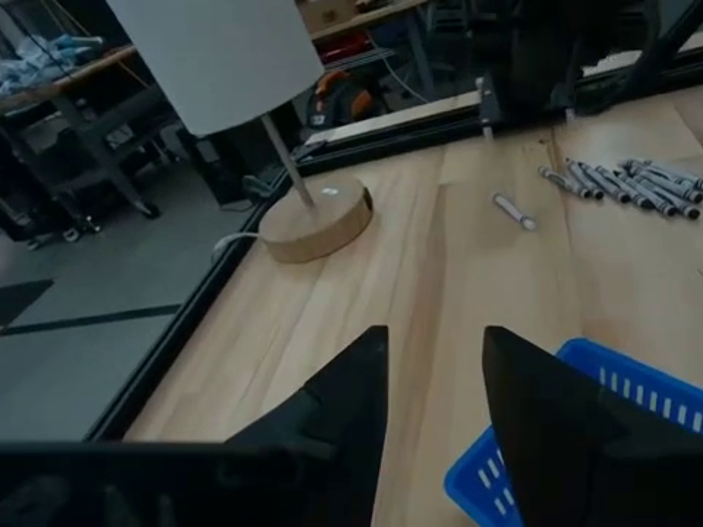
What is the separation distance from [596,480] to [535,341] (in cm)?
29.7

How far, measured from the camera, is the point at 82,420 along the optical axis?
1956 millimetres

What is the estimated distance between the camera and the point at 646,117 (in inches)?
20.26

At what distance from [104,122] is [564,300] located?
368.1 cm

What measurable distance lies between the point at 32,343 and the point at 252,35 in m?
2.844

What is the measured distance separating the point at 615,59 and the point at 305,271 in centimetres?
53.9

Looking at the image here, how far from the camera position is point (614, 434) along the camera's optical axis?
57 millimetres

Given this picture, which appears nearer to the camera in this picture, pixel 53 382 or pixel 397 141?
pixel 397 141

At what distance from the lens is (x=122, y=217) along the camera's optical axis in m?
3.842

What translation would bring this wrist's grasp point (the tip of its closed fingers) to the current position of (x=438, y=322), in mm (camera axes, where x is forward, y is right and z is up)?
(281, 51, -29)

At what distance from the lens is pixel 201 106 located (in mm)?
460

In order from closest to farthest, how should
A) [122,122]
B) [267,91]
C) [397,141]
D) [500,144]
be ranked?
[267,91], [500,144], [397,141], [122,122]

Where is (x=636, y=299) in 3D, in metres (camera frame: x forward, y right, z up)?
(0.326, 0.209, -0.026)

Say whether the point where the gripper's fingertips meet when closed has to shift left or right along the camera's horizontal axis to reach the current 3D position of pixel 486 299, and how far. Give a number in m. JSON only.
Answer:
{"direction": "right", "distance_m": 0.092}

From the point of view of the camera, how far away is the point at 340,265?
51.8 centimetres

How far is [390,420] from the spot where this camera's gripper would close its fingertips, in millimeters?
242

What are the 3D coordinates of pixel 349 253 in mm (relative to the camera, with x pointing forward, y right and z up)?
(531, -1, 11)

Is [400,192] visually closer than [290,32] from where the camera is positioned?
No

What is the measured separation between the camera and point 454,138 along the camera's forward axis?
660mm

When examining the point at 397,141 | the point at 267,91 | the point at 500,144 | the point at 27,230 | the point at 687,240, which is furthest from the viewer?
the point at 27,230

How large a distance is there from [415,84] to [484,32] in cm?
276.8

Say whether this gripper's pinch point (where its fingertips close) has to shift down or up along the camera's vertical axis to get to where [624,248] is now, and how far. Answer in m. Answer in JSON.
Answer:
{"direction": "up", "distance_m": 0.033}

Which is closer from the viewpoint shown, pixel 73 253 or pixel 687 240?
pixel 687 240

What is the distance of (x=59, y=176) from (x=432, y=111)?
12.118ft

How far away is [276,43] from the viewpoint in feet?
1.481

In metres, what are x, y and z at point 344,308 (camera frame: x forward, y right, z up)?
(0.456, -0.005, -0.043)

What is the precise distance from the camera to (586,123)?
22.01 inches
